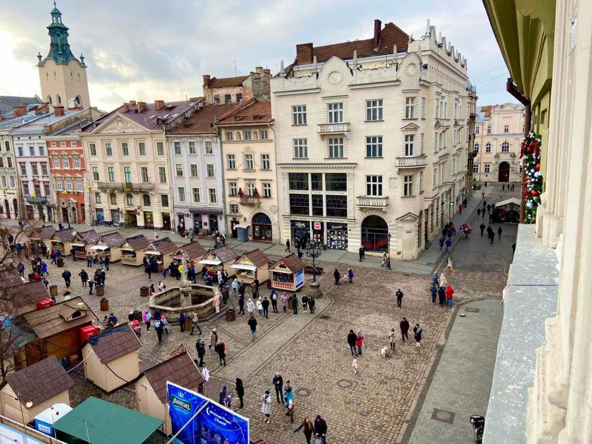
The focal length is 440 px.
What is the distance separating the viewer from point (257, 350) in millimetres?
21891

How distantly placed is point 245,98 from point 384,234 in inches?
905

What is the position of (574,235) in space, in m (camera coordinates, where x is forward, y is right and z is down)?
(2.79, 1.75, 0.08)

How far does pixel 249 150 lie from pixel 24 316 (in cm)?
2634

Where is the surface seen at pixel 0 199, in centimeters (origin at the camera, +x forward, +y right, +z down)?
(6275, -4168, -324)

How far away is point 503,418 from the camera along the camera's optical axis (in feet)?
11.1

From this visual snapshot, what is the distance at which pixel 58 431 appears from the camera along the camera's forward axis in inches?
525

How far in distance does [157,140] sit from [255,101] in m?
11.5

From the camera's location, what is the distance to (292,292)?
1185 inches

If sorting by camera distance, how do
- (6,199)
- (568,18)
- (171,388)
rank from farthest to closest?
(6,199) > (171,388) > (568,18)

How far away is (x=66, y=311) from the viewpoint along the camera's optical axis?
72.4ft

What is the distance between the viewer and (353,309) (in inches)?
1046

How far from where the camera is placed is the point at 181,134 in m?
46.3

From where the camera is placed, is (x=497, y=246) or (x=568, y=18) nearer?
(x=568, y=18)

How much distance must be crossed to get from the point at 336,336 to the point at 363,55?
30.7 meters

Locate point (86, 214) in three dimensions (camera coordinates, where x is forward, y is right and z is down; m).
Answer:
(55.06, -25.94, -0.89)

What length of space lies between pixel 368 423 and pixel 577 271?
14825mm

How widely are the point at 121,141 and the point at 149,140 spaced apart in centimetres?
411

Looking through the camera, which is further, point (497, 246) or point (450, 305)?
point (497, 246)

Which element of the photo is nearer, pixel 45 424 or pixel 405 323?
pixel 45 424

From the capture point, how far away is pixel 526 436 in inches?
125

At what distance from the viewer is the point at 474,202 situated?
6400cm

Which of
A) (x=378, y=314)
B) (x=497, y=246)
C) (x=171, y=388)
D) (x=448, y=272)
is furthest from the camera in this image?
(x=497, y=246)
